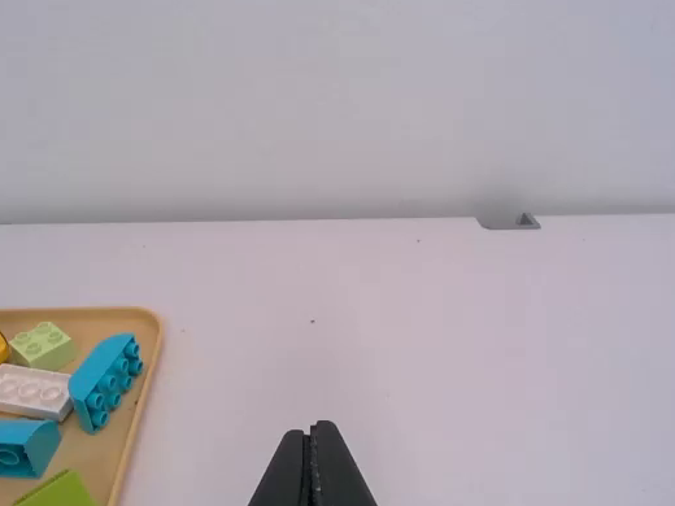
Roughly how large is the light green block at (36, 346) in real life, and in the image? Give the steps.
True size ≈ 4.4 cm
Edges: (11, 346), (75, 346)
Size in pixels = 75 - 11 = 64 px
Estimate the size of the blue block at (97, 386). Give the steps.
True size ≈ 6.2 cm
Edges: (78, 416), (132, 335)
Size in pixels = √((132 - 78)² + (416 - 335)²) = 97 px
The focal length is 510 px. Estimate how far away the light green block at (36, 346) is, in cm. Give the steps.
Distance from the camera = focal length × true size / size in pixels = 510 × 4.4 / 64 = 35.1 cm
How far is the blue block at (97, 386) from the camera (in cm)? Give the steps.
Distance from the camera = focal length × true size / size in pixels = 510 × 6.2 / 97 = 32.6 cm
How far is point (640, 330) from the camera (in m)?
0.413
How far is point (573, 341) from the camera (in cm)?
40.0
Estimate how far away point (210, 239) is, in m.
0.531
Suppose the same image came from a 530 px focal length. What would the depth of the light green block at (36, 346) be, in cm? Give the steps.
Distance from the camera = focal length × true size / size in pixels = 530 × 4.4 / 64 = 36.4 cm
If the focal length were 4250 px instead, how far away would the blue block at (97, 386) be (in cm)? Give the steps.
Distance from the camera = focal length × true size / size in pixels = 4250 × 6.2 / 97 = 271.6 cm
